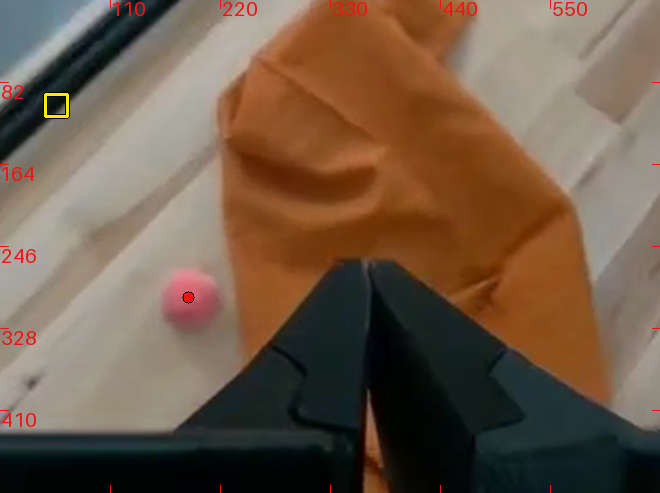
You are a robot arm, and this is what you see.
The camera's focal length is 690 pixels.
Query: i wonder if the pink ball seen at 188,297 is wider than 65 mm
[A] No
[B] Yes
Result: A
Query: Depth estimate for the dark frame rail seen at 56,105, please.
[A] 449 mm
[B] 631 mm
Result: A
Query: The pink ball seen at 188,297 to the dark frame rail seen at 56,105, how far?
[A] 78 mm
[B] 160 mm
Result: B
